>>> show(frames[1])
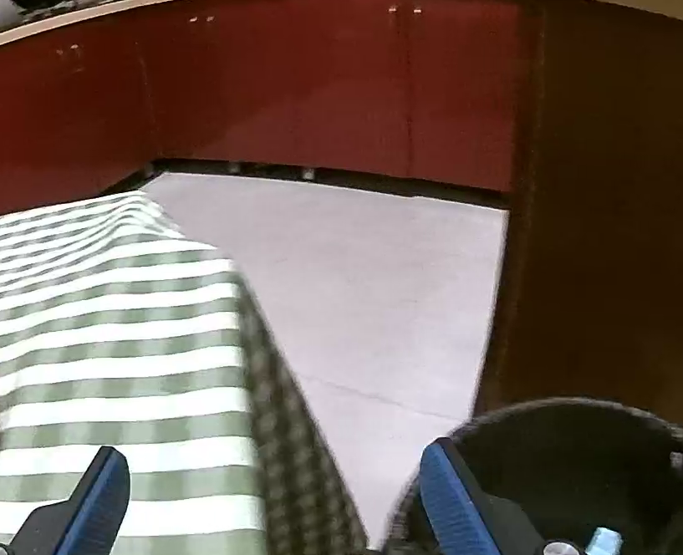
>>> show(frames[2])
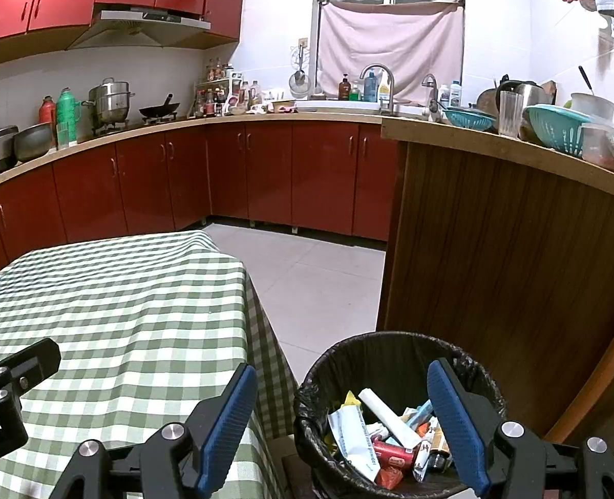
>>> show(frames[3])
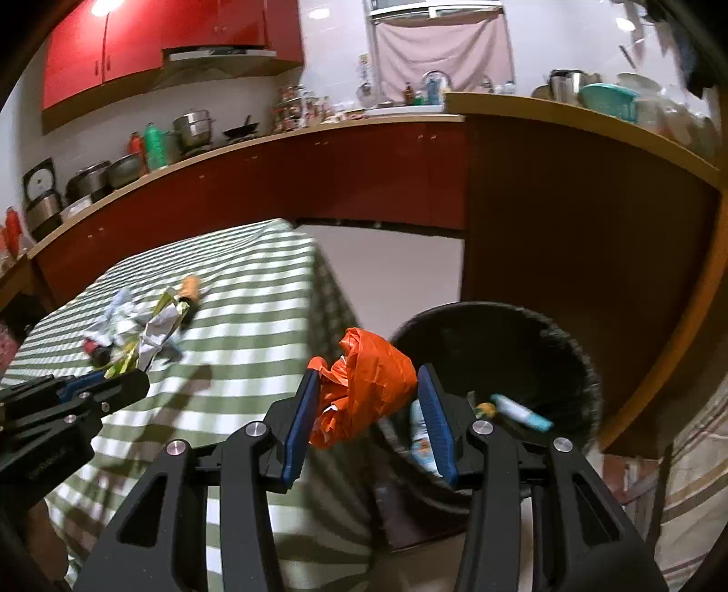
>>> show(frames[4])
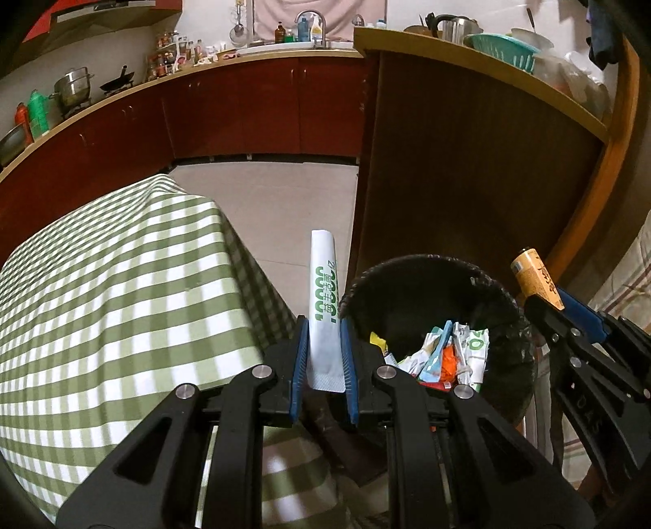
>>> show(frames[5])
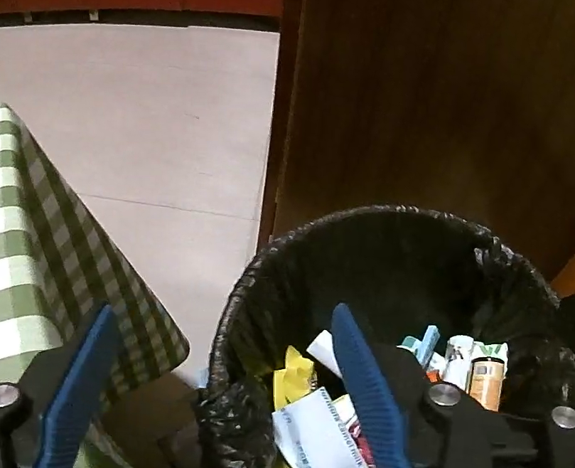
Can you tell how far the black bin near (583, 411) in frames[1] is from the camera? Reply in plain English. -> The depth of the black bin near (583, 411) in frames[1] is 27.4 centimeters.
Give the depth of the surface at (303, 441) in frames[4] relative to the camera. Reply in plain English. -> The surface at (303, 441) in frames[4] has a depth from the camera of 10.2 centimeters.
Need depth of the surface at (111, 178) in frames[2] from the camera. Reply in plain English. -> The surface at (111, 178) in frames[2] appears at a camera distance of 135.4 centimeters.
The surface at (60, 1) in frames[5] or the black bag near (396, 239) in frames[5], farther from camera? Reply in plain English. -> Seen from the camera, of the surface at (60, 1) in frames[5] and the black bag near (396, 239) in frames[5] the further one is the surface at (60, 1) in frames[5].
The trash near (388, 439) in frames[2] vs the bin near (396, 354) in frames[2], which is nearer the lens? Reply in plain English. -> Between the trash near (388, 439) in frames[2] and the bin near (396, 354) in frames[2], the lens is nearest to the trash.
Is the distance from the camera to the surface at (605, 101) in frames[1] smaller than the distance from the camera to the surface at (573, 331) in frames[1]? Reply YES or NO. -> YES
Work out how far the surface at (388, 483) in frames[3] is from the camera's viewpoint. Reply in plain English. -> The surface at (388, 483) in frames[3] appears at a camera distance of 37.0 centimeters.
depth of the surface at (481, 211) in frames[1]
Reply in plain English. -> Looking through the camera, the surface at (481, 211) in frames[1] is about 164.6 centimeters away.
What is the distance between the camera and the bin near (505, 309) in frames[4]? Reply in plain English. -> The bin near (505, 309) in frames[4] is at a depth of 23.2 centimeters.
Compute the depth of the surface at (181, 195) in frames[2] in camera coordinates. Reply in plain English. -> The distance from the camera to the surface at (181, 195) in frames[2] comes out to 185.2 centimeters.
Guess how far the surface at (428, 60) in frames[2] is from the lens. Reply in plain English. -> The surface at (428, 60) in frames[2] appears at a camera distance of 173.8 centimeters.
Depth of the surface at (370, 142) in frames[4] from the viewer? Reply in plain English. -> The range from the camera to the surface at (370, 142) in frames[4] is 41.1 centimeters.
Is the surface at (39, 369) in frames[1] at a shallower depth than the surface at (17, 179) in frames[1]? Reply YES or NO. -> YES
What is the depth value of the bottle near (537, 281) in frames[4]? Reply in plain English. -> The camera depth at the bottle near (537, 281) in frames[4] is 11.6 centimeters.
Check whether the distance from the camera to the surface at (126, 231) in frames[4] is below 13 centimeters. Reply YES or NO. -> NO
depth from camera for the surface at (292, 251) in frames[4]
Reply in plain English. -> Seen from the camera, the surface at (292, 251) in frames[4] lies at a depth of 103.6 centimeters.
